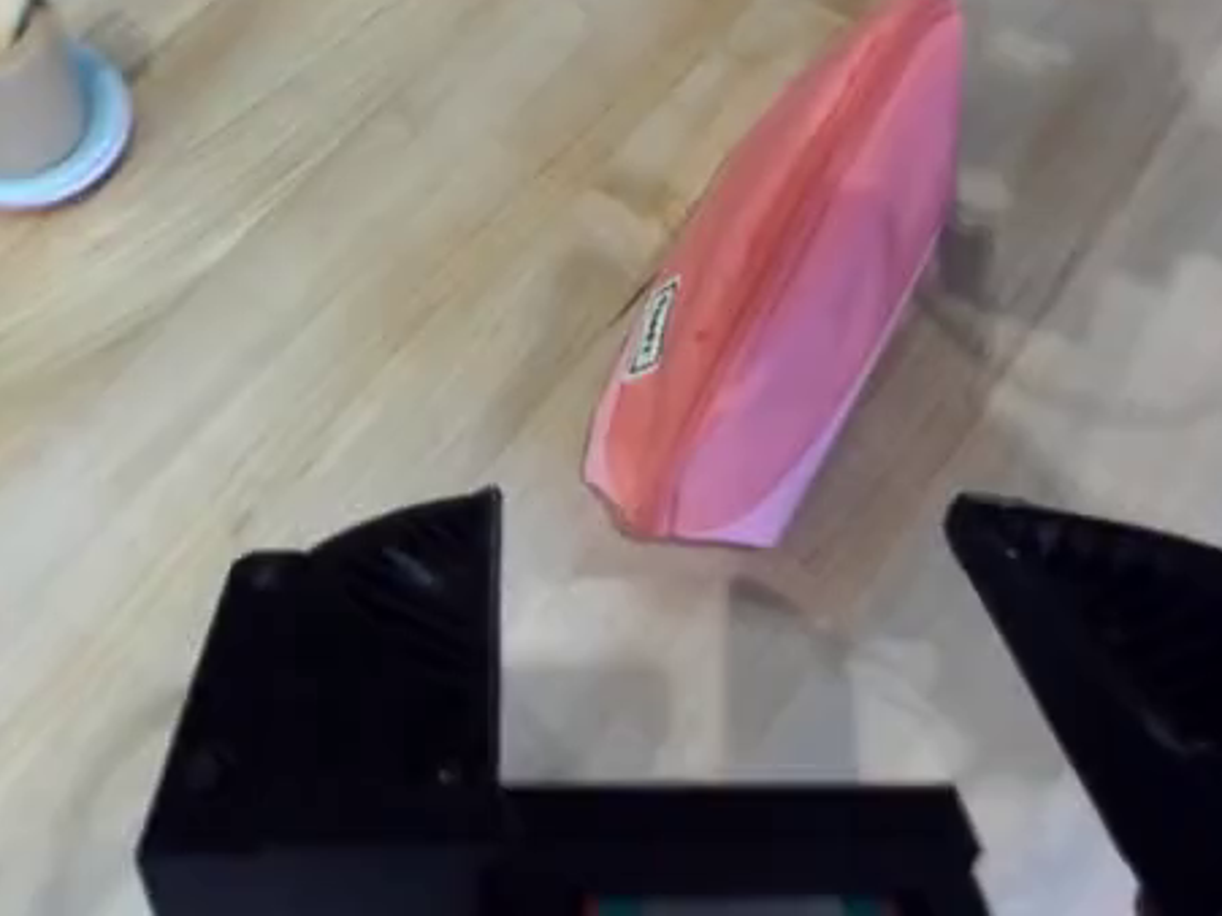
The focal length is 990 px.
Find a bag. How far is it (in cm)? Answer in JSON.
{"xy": [803, 247], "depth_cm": 30.7}
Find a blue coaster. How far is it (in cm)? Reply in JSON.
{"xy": [44, 188], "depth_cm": 38.0}
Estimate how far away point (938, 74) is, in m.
0.343
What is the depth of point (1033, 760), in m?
0.349
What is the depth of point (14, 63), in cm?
33.6
